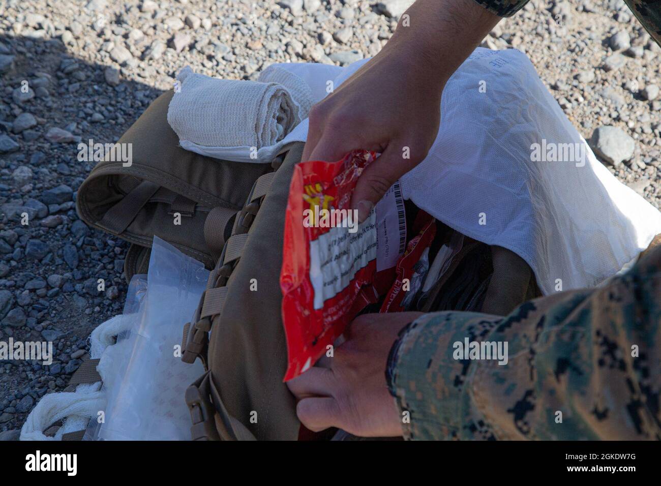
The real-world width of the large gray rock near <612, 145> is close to 4.4 cm.
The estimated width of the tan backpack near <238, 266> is 26.0 cm.
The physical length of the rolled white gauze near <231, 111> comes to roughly 13.1 cm.
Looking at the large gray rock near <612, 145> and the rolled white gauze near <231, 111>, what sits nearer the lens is the rolled white gauze.
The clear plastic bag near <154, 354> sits 70.8 cm from the camera.
